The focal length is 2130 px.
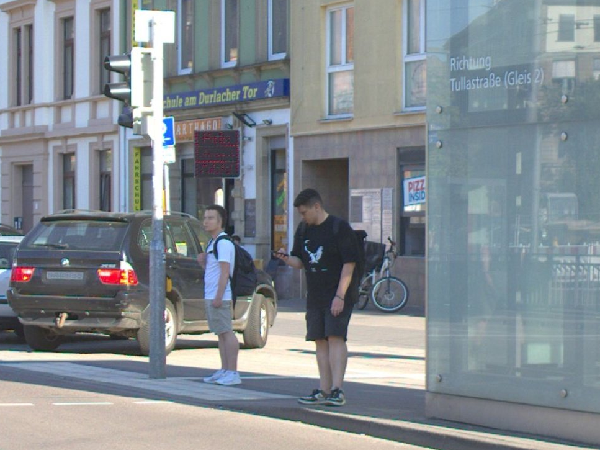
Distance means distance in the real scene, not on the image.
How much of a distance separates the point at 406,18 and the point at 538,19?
24986mm

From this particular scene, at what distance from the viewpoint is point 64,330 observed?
1032 inches

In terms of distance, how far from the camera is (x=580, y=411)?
14.1m

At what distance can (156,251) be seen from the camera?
25264 millimetres

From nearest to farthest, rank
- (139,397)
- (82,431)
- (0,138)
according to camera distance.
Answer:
1. (82,431)
2. (139,397)
3. (0,138)

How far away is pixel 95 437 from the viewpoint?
48.6 feet

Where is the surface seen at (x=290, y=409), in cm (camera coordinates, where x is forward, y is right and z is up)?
(1671, -7, -144)

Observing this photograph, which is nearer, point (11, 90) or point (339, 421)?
point (339, 421)

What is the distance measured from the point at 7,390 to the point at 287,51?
2624 cm

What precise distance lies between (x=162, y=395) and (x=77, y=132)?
120ft

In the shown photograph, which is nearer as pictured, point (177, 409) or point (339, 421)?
point (339, 421)

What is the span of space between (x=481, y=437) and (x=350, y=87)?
2781 cm

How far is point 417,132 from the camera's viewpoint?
39100 mm

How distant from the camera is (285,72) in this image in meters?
44.3

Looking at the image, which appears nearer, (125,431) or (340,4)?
(125,431)

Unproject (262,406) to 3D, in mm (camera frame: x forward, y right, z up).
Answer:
(17236, -308, -1458)

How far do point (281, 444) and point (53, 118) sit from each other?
42508 mm

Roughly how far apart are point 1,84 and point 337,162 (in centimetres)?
2059

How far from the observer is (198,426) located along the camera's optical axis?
15911 millimetres

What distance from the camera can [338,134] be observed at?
138 ft

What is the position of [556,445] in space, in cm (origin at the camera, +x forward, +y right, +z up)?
(1385, 166, -143)

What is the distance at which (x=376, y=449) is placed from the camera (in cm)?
1452

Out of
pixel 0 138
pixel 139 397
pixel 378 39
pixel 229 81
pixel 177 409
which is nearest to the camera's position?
pixel 177 409
